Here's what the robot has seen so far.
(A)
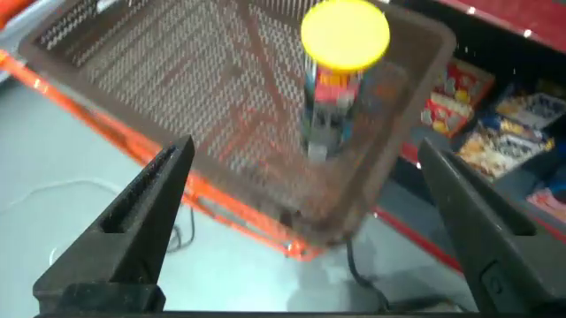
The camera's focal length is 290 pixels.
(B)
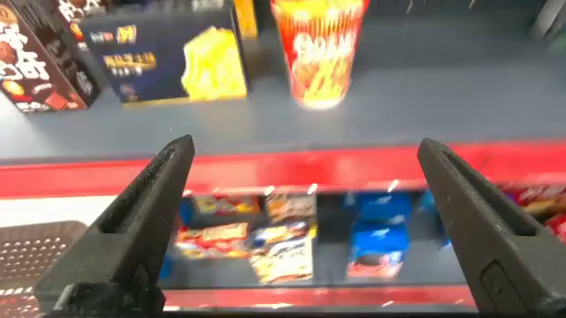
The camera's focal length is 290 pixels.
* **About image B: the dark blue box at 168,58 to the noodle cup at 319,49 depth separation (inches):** 1.7
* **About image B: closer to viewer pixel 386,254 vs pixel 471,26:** pixel 471,26
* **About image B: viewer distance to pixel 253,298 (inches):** 23.8
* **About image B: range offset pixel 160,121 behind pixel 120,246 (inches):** 9.6
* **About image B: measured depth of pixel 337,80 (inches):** 11.6
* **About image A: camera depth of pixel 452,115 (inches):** 27.3
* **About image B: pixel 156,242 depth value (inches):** 3.5
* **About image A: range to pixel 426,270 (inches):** 40.8
